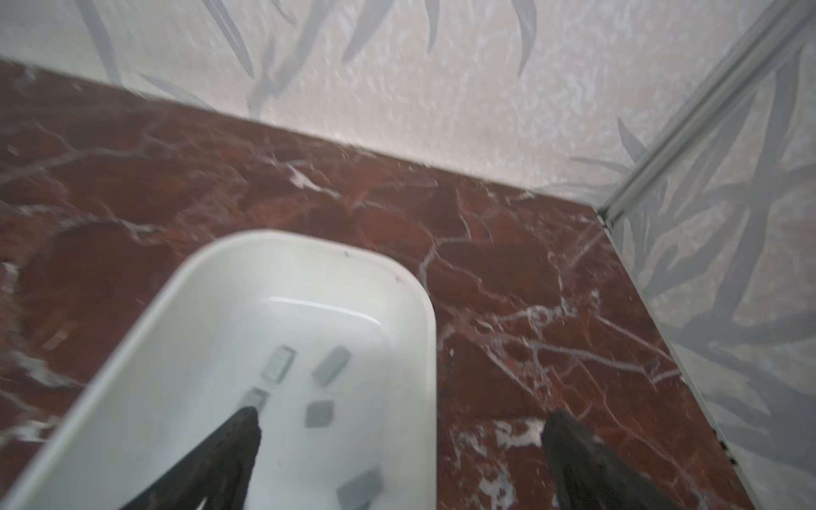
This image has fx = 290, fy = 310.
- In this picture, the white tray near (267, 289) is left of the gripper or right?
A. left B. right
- A. left
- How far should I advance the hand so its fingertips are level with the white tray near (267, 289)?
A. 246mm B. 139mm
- B. 139mm
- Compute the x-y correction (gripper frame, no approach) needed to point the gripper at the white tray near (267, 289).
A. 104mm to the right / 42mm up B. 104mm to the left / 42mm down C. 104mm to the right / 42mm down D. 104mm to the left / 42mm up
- B. 104mm to the left / 42mm down
